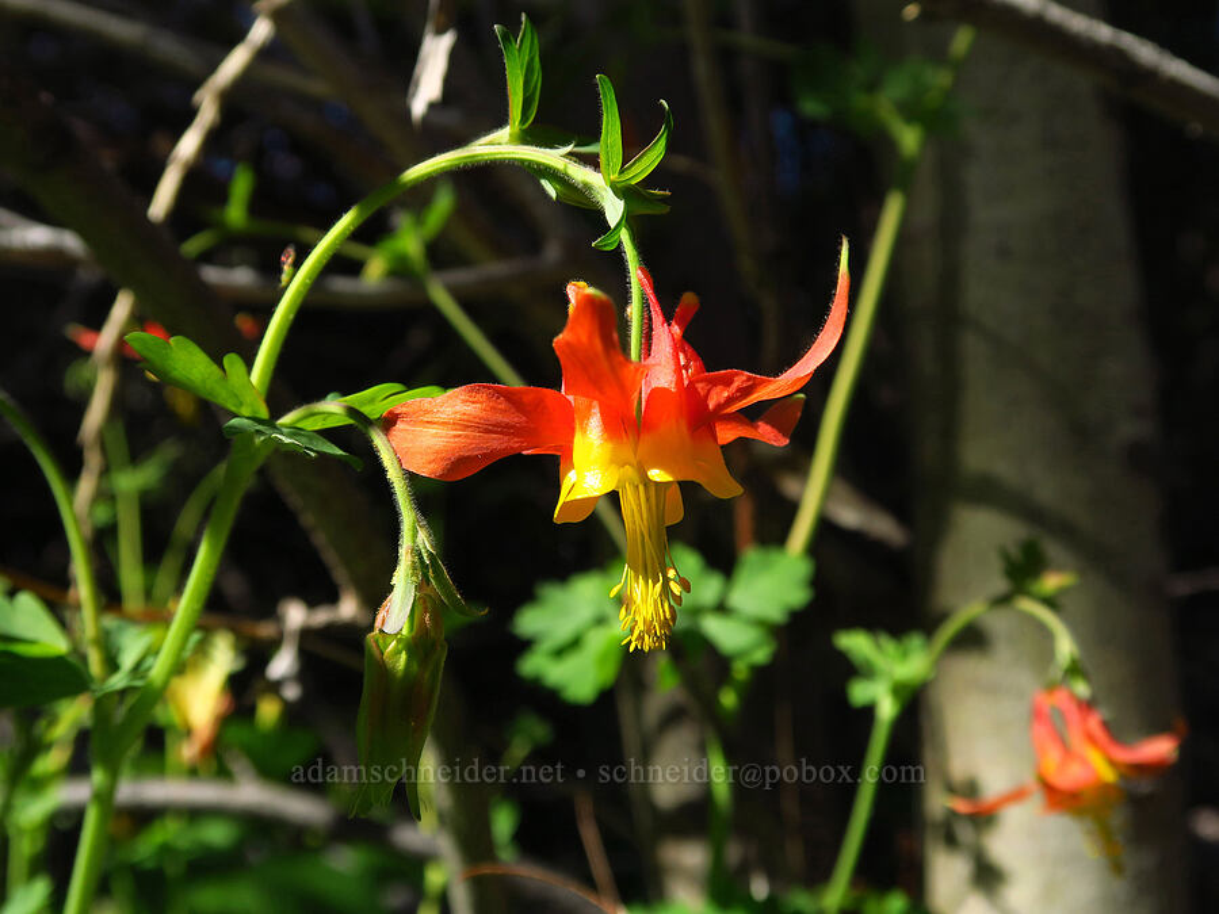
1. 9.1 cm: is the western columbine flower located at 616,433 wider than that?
No.
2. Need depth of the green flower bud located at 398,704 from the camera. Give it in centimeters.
Approximately 13.2 cm.
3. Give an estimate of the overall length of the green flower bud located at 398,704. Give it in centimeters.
Approximately 2.1 cm.
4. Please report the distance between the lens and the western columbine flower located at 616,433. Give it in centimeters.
Approximately 13.2 cm.
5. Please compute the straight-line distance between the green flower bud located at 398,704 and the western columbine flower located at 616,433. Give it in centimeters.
Approximately 3.2 cm.
